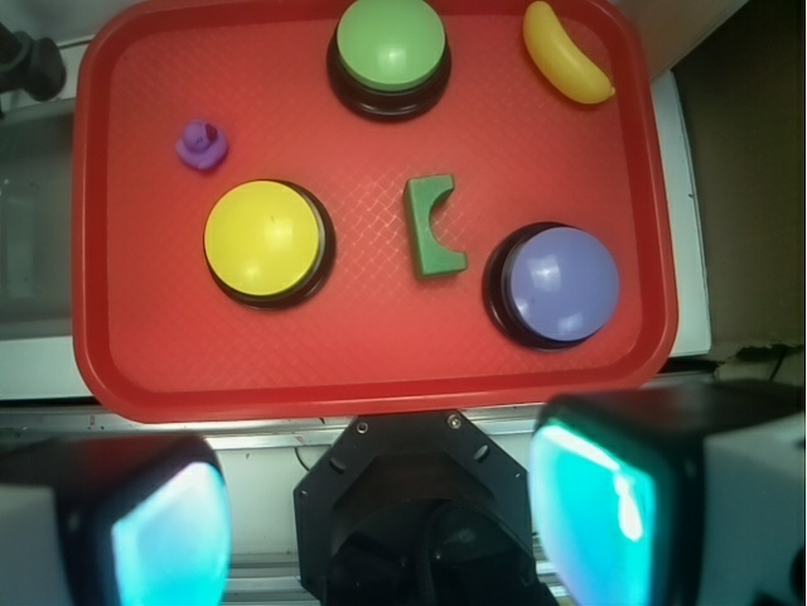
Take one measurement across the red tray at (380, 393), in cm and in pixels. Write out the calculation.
True size ≈ 40.1 cm
Edge pixels: (73, 211), (666, 211)
Size in the image = 666 − 73 = 593 px
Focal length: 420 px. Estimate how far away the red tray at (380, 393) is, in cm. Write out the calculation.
Distance from the camera = focal length × true size / size in the image = 420 × 40.1 / 593 = 28.4 cm
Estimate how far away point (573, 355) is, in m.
0.285
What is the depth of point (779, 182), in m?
0.228
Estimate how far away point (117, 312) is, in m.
0.276
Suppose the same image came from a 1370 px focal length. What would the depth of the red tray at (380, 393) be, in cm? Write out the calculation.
Distance from the camera = focal length × true size / size in the image = 1370 × 40.1 / 593 = 92.6 cm
